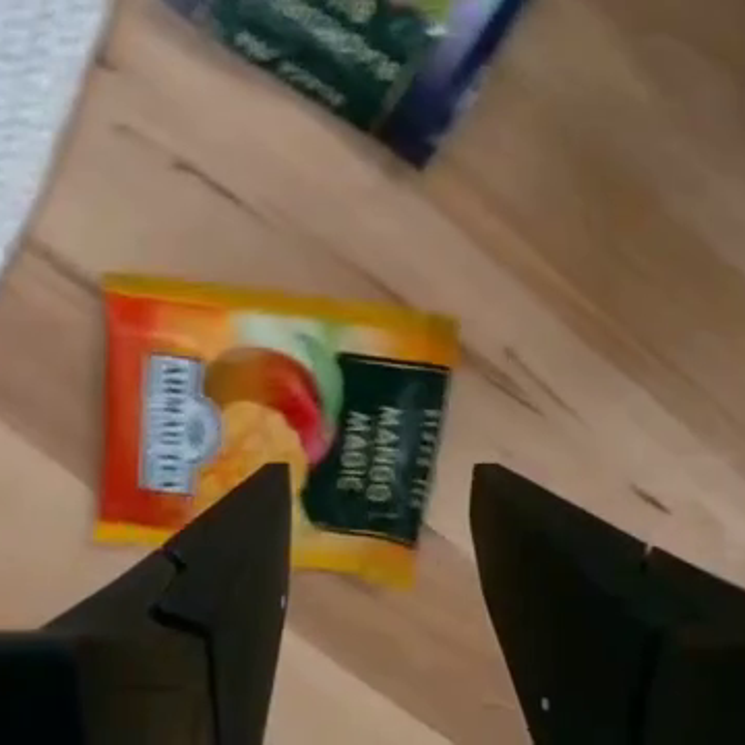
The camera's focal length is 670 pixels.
Vertical offset of the dark sachet @ (359, 58) w.r.t. gripper axis, gripper frame.
(1) 6.7 centimetres down (2) 6.7 centimetres up
(2)
Determine whether the orange mango sachet @ (272, 431) is within 2 centimetres of the end-effector fingertips.
(1) No (2) Yes
(1)
What distance along the pointing axis separates the jaws from the dark sachet @ (359, 58)?
(1) 2.2 centimetres (2) 4.4 centimetres
(2)
Lateral shift needed to align the end effector with the dark sachet @ (359, 58)?
0.5 centimetres to the left
